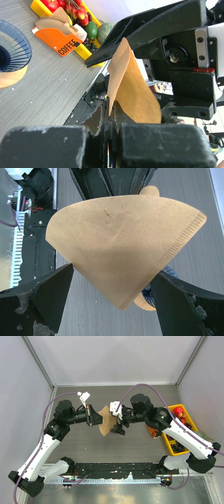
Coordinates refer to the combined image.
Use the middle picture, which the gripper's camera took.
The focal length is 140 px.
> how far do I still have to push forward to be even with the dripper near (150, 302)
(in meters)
Around 0.021 meters to go.
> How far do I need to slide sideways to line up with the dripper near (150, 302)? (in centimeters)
For the dripper near (150, 302): 8.4 centimeters right.
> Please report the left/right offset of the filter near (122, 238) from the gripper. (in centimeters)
It's 1.1 centimeters right.
